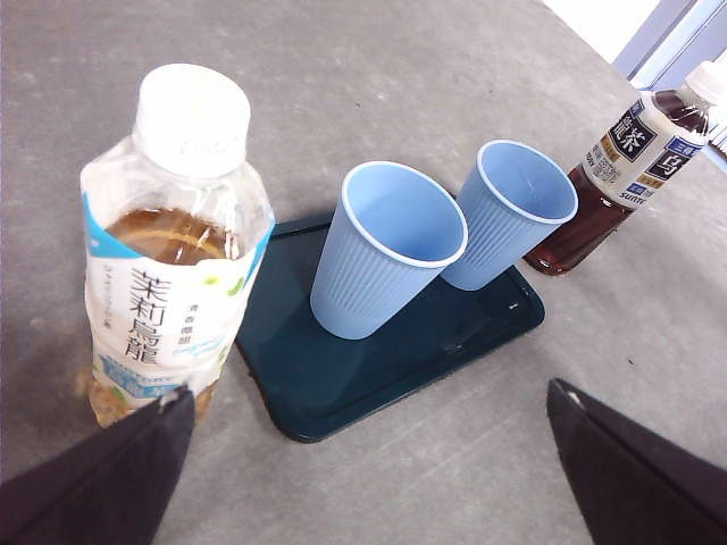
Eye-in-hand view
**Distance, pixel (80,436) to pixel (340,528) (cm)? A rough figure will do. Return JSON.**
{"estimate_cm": 15}

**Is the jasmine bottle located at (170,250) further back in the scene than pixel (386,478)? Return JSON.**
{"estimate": false}

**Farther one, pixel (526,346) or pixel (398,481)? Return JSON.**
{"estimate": "pixel (526,346)"}

